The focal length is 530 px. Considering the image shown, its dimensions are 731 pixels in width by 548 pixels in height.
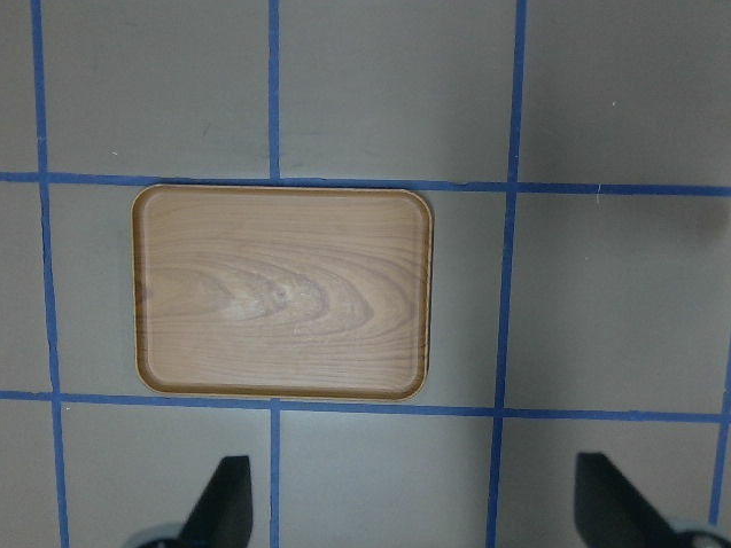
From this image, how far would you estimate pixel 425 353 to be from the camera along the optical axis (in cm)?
55.9

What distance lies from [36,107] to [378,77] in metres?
0.352

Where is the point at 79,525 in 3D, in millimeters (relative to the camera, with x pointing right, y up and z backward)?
(-327, -288, -608)

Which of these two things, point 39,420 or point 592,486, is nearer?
point 592,486

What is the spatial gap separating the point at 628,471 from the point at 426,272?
312 millimetres

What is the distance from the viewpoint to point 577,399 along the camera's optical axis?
0.565m

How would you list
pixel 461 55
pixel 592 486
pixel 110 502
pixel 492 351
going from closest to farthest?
pixel 592 486
pixel 461 55
pixel 492 351
pixel 110 502

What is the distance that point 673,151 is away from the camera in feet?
1.731

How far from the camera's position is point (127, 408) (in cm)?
58.6

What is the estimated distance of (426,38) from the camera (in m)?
0.523

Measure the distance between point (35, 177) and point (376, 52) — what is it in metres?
0.377

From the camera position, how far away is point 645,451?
0.570 meters

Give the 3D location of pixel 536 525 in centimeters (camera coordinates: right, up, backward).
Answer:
(19.0, -28.0, -58.6)

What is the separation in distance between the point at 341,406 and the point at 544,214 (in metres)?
0.294

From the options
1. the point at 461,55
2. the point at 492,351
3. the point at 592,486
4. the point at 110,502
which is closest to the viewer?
the point at 592,486

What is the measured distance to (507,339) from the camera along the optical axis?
560mm

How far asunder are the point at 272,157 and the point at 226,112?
0.210 feet

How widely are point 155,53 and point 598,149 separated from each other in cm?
45.6

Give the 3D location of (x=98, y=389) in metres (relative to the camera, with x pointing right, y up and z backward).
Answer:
(-0.293, -0.127, -0.584)

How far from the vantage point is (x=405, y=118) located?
0.534 metres

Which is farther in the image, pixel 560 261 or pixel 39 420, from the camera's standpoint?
pixel 39 420

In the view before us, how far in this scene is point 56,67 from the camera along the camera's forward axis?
54.0 centimetres

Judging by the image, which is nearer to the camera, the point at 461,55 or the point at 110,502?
the point at 461,55
